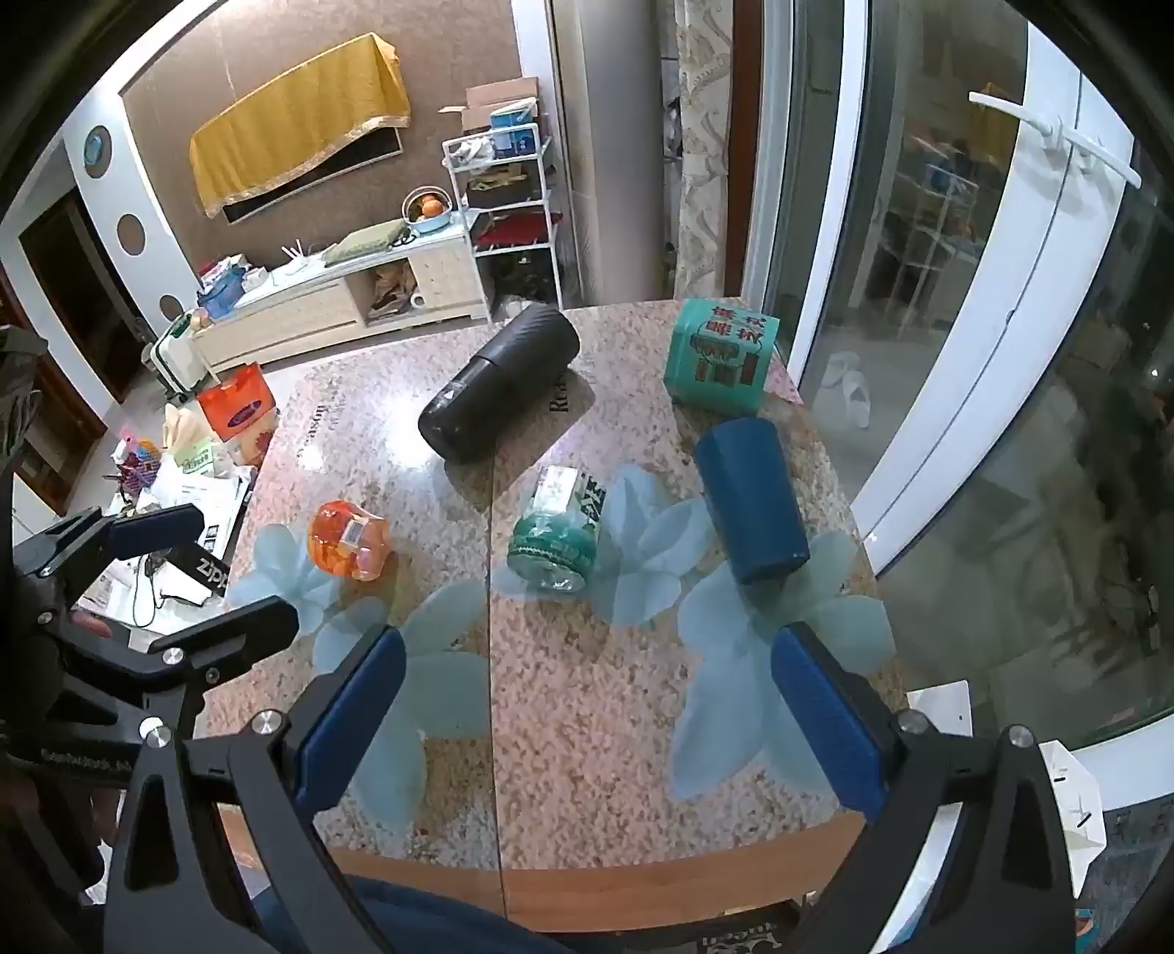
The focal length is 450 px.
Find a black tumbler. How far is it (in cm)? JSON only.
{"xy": [499, 382], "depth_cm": 39.8}
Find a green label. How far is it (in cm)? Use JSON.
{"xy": [557, 529], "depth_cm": 31.2}
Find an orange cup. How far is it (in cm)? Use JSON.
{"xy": [350, 539], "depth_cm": 32.9}
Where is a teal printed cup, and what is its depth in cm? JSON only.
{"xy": [723, 353], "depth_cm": 36.3}
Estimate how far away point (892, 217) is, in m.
1.279
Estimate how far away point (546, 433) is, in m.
0.442
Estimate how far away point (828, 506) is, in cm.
37.2
